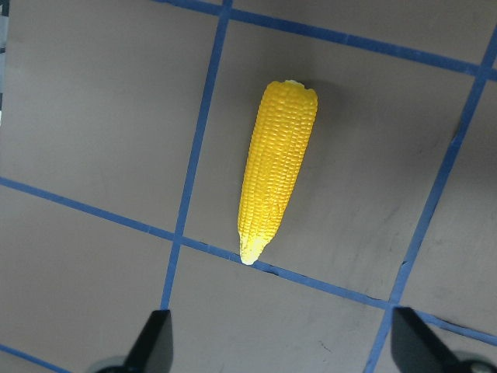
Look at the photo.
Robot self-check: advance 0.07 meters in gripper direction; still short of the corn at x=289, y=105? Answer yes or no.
yes

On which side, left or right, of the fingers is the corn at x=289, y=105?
right

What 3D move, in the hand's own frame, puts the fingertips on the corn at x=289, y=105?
right 0.020 meters, up 0.111 meters, forward 0.155 meters

